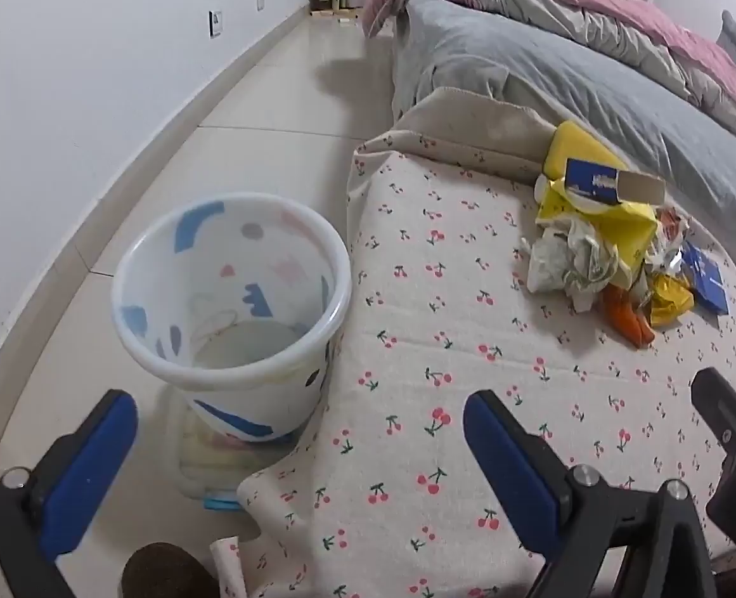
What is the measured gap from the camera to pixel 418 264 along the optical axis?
0.29 meters

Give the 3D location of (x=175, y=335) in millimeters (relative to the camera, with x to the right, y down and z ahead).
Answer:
(-195, 39, 364)

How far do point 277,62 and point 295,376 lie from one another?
5.055ft

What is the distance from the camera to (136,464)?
1.418 ft

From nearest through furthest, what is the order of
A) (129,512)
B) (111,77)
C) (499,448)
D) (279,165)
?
(499,448), (129,512), (111,77), (279,165)

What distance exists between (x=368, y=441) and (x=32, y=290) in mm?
602

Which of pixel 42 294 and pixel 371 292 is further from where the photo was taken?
pixel 42 294

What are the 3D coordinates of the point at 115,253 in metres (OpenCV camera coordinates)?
(-0.492, -0.089, 0.648)

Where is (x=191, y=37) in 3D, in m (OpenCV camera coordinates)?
(-0.453, -0.722, 0.811)

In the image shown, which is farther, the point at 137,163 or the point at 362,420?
the point at 137,163

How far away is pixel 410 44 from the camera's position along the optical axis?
68.6 centimetres

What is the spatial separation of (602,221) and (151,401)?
23.16 inches

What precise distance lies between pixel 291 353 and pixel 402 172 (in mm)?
215

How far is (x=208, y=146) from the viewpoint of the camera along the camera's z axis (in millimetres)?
913

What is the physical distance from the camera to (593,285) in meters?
0.26

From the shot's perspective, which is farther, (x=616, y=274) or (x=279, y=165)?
(x=279, y=165)

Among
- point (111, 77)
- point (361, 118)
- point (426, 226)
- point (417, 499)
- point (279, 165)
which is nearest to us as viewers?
point (417, 499)

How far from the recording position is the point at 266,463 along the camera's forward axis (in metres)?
0.37

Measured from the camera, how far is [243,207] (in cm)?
33.4

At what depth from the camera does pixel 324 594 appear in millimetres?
154

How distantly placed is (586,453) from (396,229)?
0.22 meters

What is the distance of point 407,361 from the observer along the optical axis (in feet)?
0.79

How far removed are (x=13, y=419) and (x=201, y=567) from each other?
1.294 feet
